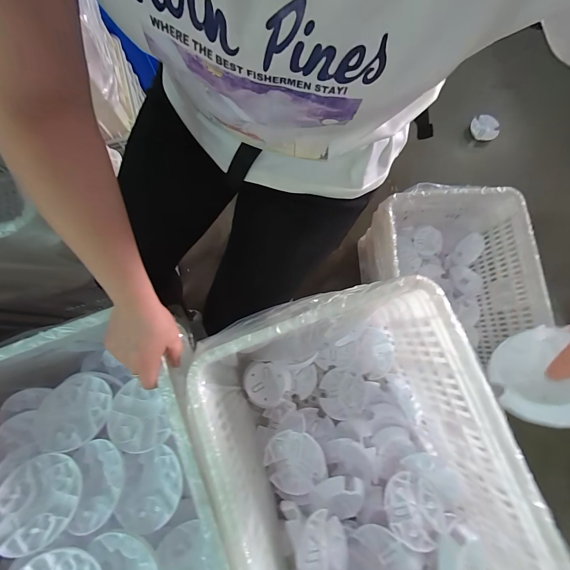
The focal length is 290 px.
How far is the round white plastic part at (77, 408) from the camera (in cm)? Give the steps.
Opposite edges: (40, 447), (105, 381)
Real size ≈ 14.2 cm
Size in the image = √((105 - 40)² + (447 - 381)²) = 93 px
Distance = focal length · real size / size in the image = 290 · 14.2 / 93 = 44.3 cm
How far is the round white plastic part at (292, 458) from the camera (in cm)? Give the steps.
Opposite edges: (291, 430), (291, 495)
Real size ≈ 11.8 cm
Size in the image = 495 - 430 = 65 px
Distance = focal length · real size / size in the image = 290 · 11.8 / 65 = 52.6 cm
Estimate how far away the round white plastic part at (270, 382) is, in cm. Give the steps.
Opposite edges: (242, 384), (292, 384)
Real size ≈ 10.4 cm
Size in the image = 292 - 242 = 50 px
Distance = focal length · real size / size in the image = 290 · 10.4 / 50 = 60.3 cm
